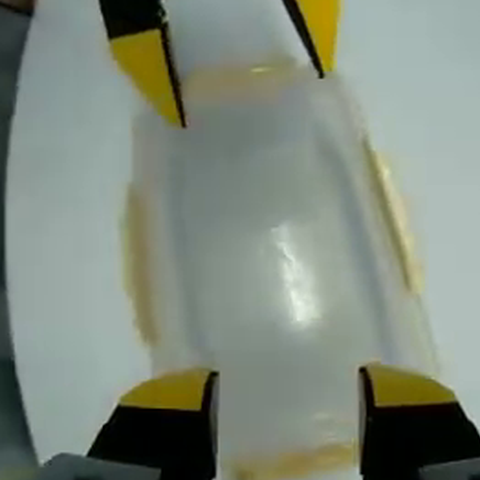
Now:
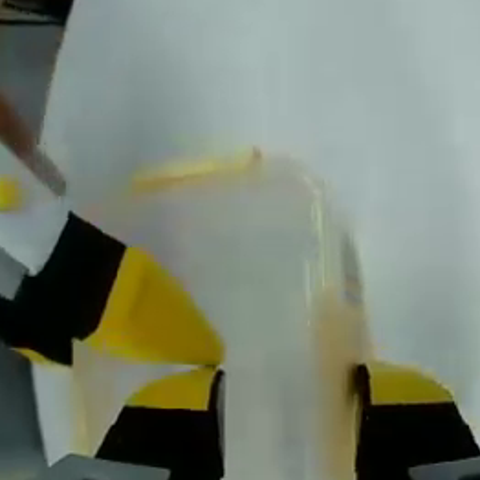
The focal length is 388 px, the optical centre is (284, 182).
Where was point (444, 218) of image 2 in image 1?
[405, 138]
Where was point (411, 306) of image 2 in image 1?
[395, 204]
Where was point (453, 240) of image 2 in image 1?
[416, 153]
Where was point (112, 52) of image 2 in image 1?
[84, 36]
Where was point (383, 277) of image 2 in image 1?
[368, 184]
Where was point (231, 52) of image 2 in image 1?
[207, 31]
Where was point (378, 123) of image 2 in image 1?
[341, 76]
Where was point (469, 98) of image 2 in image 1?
[407, 58]
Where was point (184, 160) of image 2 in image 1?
hidden
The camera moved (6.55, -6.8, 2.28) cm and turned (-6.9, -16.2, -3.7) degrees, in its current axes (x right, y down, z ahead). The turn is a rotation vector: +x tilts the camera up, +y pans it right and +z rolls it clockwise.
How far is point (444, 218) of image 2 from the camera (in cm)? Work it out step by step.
In image 1: (405, 138)
Lens distortion: too large to triangulate
Depth ≈ 18.6 cm
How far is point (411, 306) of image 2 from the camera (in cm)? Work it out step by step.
In image 1: (395, 204)
Lens distortion: too large to triangulate
Depth ≈ 17.7 cm
